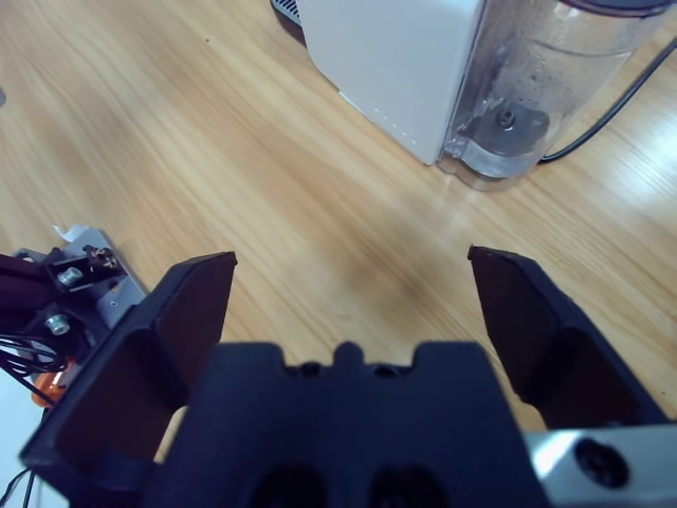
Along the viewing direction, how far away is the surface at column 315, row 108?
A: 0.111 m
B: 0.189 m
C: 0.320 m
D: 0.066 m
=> C: 0.320 m
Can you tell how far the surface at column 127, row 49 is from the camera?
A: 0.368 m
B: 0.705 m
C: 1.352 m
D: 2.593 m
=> A: 0.368 m
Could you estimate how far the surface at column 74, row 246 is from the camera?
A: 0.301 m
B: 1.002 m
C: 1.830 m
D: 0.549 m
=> A: 0.301 m
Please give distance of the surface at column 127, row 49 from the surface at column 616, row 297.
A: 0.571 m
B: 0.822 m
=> A: 0.571 m
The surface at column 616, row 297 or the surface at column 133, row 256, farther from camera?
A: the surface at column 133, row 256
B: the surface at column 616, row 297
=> A: the surface at column 133, row 256
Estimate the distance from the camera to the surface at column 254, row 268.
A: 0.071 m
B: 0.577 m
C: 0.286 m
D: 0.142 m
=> C: 0.286 m
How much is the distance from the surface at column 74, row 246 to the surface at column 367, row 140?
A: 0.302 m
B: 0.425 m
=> A: 0.302 m
